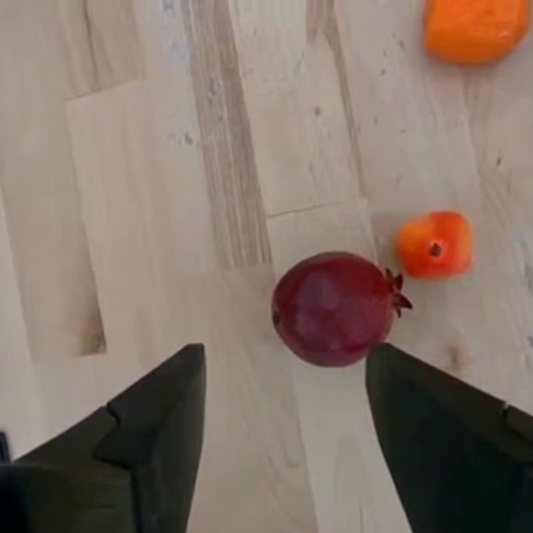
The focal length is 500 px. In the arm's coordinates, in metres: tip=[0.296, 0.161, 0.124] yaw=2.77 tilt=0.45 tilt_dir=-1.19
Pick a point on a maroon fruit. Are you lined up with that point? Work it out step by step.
Maroon fruit: pixel (334, 308)
Going straight down, the gripper lands at: (331, 320)
Error right in the picture ≈ 0.001 m
Error up in the picture ≈ 0.005 m
Picture right, in the arm's axes = (cos(yaw), sin(yaw)) = (cos(2.77), sin(2.77)) = (-0.932, 0.363)
Picture up, in the arm's axes = (-sin(yaw), cos(yaw)) = (-0.363, -0.932)
Move = error right × picture right + error up × picture up = 0.001 × (-0.932, 0.363) + 0.005 × (-0.363, -0.932) = (-0.003, -0.004) m
Target = tip + move = (0.296, 0.161) + (-0.003, -0.004) = (0.293, 0.157) m
Length of the move = √((-0.003)² + (-0.004)²) = 0.005 m
Lined up (within 0.02 m)? 0.005 < 0.02, so yes
